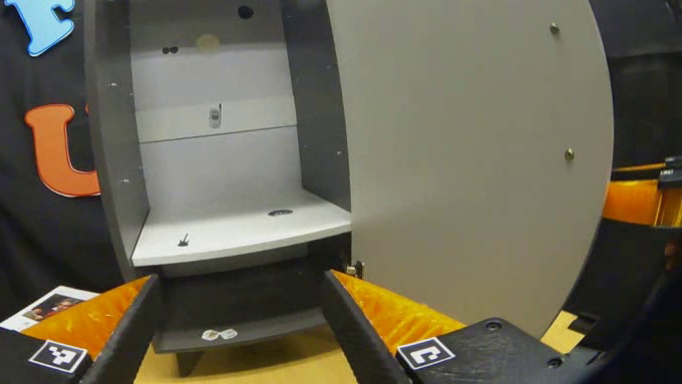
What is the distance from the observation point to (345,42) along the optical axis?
21.2 centimetres

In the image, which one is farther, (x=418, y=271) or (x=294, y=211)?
(x=294, y=211)

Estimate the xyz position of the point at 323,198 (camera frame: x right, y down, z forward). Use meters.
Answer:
(-0.017, 0.007, 0.312)

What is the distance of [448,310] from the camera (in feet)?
0.601

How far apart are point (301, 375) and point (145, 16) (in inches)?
17.79

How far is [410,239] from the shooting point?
20.6cm

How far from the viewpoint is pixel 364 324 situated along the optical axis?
11.0 cm

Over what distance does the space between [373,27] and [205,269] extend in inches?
12.61

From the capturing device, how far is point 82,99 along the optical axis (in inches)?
11.69

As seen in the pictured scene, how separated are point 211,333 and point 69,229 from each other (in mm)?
278

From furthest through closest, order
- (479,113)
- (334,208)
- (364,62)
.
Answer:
1. (334,208)
2. (364,62)
3. (479,113)

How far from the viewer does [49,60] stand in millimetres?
260

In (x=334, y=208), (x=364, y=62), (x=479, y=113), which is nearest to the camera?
(x=479, y=113)

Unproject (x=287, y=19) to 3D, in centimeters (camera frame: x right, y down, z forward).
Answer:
(-4.8, -20.8, 29.4)

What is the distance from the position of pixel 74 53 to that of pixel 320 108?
35.0cm

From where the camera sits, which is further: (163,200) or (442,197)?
(163,200)

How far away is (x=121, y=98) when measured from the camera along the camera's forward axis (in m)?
0.204

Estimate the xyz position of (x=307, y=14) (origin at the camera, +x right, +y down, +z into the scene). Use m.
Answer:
(-0.021, -0.179, 0.247)

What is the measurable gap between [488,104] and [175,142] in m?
0.281

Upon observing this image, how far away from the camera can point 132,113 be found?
0.249 metres

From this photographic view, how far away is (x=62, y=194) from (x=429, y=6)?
462 mm

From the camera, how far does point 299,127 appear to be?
1.100 ft
